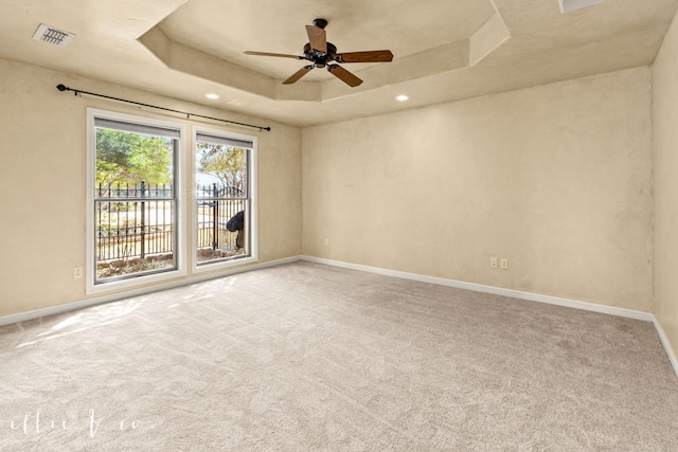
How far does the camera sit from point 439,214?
15.3ft

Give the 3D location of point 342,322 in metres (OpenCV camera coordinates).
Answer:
(0.03, 0.90, 3.20)

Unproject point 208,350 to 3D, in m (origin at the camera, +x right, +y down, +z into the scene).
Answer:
(-0.99, 0.95, 2.60)

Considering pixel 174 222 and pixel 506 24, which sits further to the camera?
pixel 174 222

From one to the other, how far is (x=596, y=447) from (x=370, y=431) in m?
1.05

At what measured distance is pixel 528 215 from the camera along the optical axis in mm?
3941

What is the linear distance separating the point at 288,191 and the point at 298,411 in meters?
4.52

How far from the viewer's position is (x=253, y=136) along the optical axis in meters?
5.38

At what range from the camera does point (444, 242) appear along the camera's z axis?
4629 millimetres

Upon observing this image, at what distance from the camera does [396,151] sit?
504cm

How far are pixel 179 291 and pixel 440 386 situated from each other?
132 inches

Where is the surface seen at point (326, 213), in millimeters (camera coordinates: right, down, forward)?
(-212, -221, 5961)

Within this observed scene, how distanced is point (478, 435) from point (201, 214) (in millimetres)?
4635

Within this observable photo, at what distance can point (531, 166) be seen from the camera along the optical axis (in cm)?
389

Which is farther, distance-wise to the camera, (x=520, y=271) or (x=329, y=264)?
(x=329, y=264)

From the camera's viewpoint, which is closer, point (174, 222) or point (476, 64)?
point (476, 64)

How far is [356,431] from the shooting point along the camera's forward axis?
67.3 inches

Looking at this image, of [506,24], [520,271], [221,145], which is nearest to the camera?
[506,24]

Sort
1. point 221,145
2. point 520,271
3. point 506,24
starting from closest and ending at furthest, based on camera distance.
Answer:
point 506,24 < point 520,271 < point 221,145

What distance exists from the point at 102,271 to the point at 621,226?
6.05m

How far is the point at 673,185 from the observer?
2418 mm

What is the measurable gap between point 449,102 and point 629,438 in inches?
153

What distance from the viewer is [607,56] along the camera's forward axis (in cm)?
304
